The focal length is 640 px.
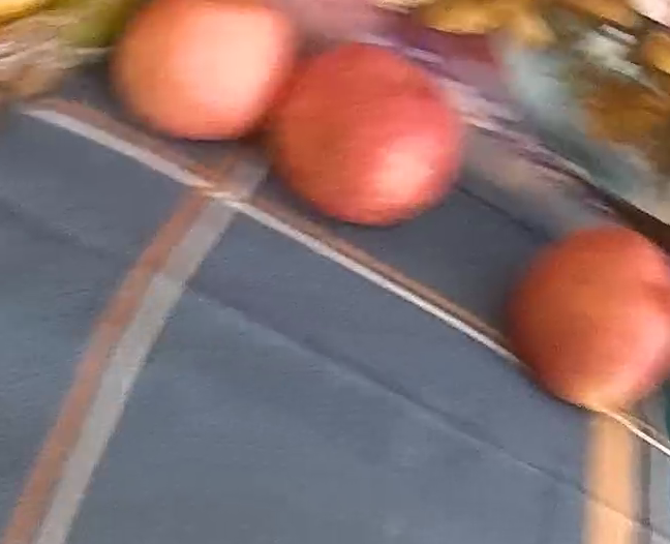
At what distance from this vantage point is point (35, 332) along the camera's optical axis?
194 mm

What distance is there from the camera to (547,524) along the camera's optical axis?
0.735 feet

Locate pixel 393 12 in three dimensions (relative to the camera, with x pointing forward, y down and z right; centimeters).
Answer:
(28.1, -12.3, 2.1)

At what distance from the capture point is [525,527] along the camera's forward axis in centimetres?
22.0

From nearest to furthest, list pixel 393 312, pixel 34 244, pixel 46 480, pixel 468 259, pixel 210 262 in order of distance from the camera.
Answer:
pixel 46 480, pixel 34 244, pixel 210 262, pixel 393 312, pixel 468 259

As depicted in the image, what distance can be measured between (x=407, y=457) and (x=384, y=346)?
0.045 metres

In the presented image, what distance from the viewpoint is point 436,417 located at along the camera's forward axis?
23.4 centimetres

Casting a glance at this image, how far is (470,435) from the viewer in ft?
0.773

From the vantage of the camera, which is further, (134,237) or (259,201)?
(259,201)

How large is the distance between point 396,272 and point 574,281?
7.4 cm

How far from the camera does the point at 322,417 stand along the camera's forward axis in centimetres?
21.5

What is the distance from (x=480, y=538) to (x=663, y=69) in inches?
8.84

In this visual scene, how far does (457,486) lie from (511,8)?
20.9 cm

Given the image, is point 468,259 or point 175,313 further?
point 468,259

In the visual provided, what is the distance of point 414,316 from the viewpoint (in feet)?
0.844

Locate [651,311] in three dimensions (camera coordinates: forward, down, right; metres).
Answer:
(0.237, 0.011, 0.128)

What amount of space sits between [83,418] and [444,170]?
0.546ft

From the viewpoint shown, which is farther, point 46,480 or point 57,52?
point 57,52

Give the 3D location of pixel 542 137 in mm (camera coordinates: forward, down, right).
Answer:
(298, -70, 97)

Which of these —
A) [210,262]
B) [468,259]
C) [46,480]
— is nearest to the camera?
[46,480]

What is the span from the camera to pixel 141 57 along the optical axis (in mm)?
238

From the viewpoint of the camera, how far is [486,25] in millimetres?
273

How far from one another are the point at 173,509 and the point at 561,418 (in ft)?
0.560
